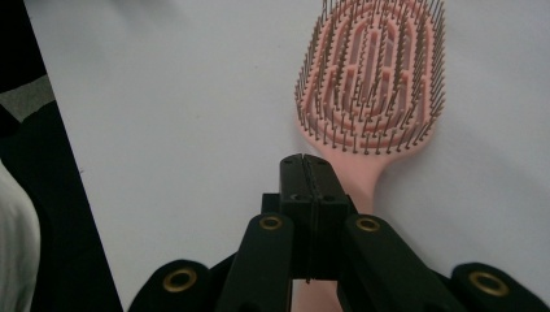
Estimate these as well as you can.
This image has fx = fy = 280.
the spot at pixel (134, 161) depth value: 17 centimeters
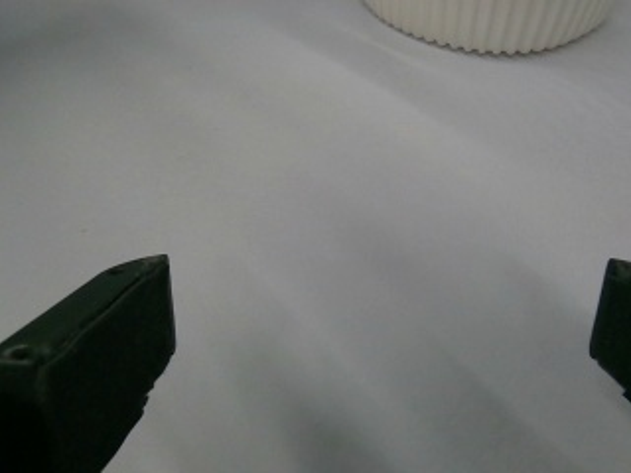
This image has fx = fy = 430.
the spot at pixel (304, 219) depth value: 17 centimeters
